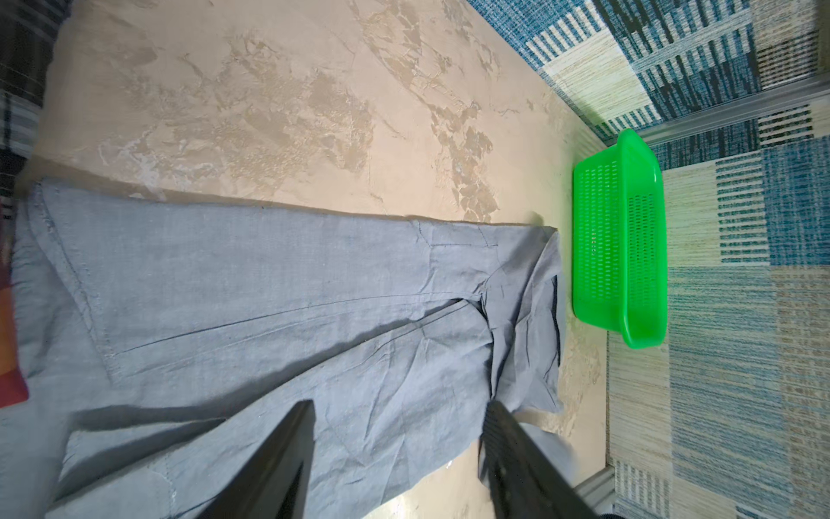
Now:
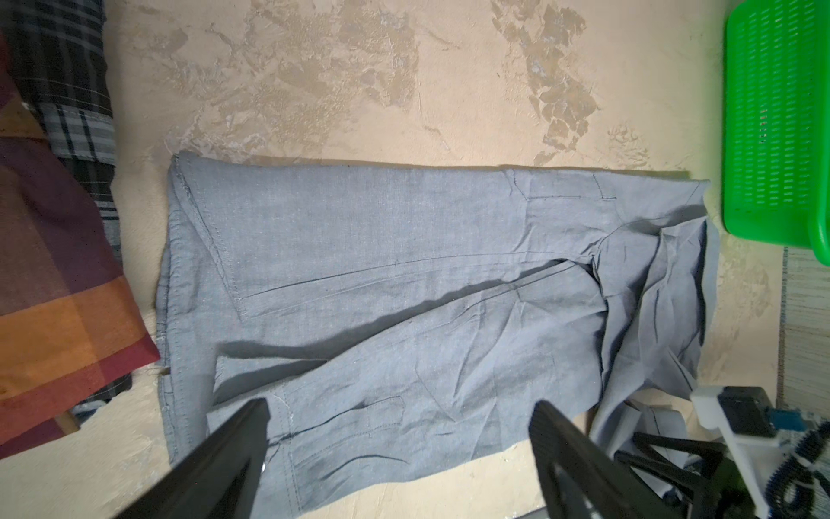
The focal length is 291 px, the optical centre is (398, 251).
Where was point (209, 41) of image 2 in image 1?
[180, 68]
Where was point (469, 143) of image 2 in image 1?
[404, 214]
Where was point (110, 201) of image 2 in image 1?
[11, 197]
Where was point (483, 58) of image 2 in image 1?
[422, 151]
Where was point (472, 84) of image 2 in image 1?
[412, 169]
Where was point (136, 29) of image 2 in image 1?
[99, 33]
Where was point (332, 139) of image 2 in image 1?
[286, 186]
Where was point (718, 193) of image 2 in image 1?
[570, 287]
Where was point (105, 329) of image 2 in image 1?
out of view
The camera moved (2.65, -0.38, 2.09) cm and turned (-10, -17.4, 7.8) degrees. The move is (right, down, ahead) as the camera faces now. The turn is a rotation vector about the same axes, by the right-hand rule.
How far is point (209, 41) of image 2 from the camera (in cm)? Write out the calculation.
Same point in image 1: (180, 68)
Lens distortion: small, but non-square pixels can throw off triangulation
Estimated depth ≈ 21.3 cm
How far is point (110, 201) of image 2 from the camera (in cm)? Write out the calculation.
Same point in image 1: (11, 197)
Lens distortion: small
Corrected for the turn = (11, 197) rotated by (10, 17.4, -7.8) degrees = (177, 200)
Disparity in x = 177 - 110 = 67 px
Pixels from centre = 177 - 398 = -221 px
Depth = (focal length * move right - pixels from centre * move ahead) / disparity = (291 * 2.65 - (-221) * 2.09) / 67 = (771.15 - (-461.89)) / 67 = 1233.04 / 67 = 18.4 cm
